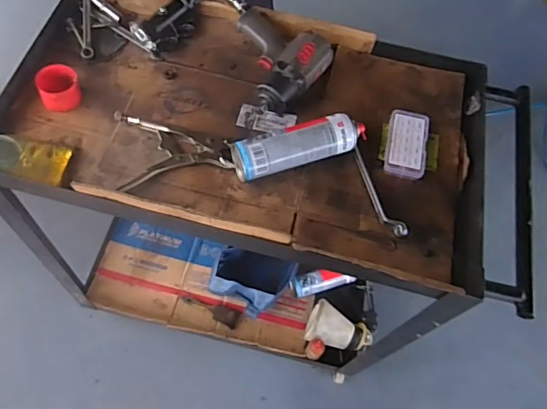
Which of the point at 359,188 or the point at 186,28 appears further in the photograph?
the point at 186,28

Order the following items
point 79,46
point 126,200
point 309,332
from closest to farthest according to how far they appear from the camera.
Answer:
point 126,200
point 79,46
point 309,332

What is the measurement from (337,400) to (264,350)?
0.926 ft

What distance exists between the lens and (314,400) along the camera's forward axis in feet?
4.862

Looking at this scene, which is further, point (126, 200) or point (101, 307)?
point (101, 307)

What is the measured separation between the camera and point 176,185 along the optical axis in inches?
31.04

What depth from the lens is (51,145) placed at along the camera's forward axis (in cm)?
80.3

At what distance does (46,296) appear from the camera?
1.470 m

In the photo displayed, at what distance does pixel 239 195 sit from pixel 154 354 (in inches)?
33.66

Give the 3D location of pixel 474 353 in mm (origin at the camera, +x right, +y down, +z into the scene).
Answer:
(646, 481, 1628)

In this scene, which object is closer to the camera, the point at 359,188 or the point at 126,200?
the point at 126,200

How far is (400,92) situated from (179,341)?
3.207 ft

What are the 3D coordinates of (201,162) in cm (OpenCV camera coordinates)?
(-11.7, -6.9, 80.3)

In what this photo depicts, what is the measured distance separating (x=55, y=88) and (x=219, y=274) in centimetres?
79.2

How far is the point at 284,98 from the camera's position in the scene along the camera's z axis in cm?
83.5

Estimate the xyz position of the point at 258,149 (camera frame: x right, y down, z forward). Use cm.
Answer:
(-2.3, -8.5, 76.1)

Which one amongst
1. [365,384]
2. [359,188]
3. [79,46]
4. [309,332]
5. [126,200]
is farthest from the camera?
[365,384]

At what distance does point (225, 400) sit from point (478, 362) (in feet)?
2.683

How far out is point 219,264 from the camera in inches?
58.29

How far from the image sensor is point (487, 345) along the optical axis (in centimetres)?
163.6

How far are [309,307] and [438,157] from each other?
75.6 centimetres

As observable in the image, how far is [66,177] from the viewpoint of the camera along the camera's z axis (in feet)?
2.567

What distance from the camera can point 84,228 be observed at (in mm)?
1475
